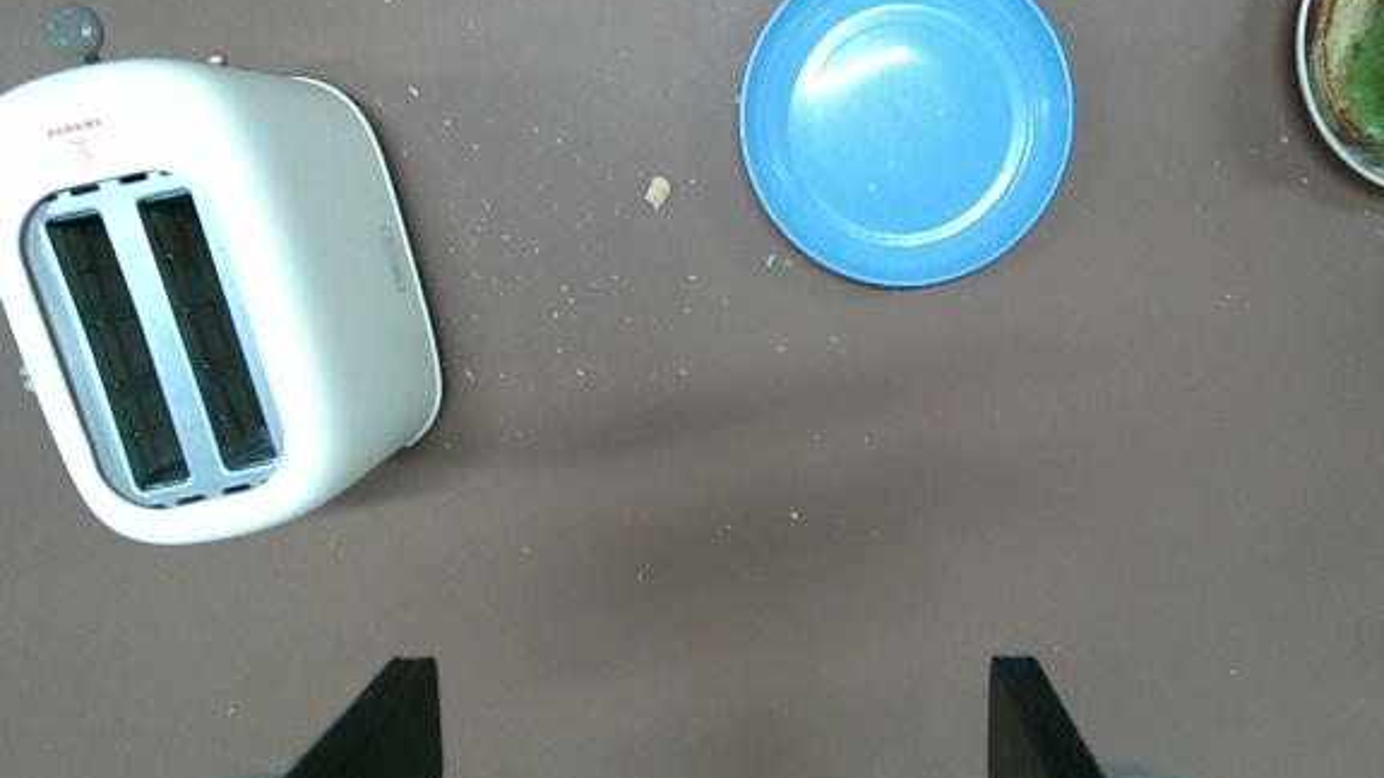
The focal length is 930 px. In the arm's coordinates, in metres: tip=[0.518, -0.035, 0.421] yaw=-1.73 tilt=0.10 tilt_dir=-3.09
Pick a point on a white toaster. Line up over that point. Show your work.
White toaster: at (210, 289)
Where the gripper would land: (745, 297)
Offset right in the image: about -0.247 m
Offset up in the image: about 0.033 m
Image right, in the arm's axes = (cos(yaw), sin(yaw)) = (cos(-1.73), sin(-1.73)) = (-0.159, -0.987)
Image up, in the arm's axes = (-sin(yaw), cos(yaw)) = (0.987, -0.159)
Move = offset right * image right + offset up * image up = -0.247 * (-0.159, -0.987) + 0.033 * (0.987, -0.159) = (0.072, 0.239) m
Target = tip + move = (0.518, -0.035) + (0.072, 0.239) = (0.590, 0.204) m
Length of the move = sqrt(0.072^2 + 0.239^2) = 0.250 m
Lined up before the move (within 0.02 m)? 0.250 >= 0.02, so no
